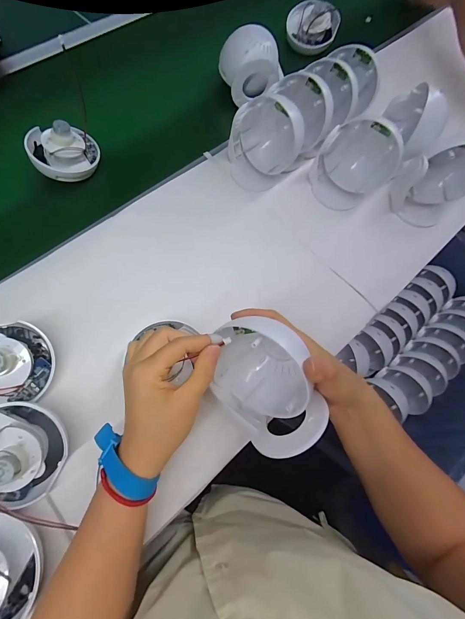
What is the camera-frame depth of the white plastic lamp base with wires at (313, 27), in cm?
63.1
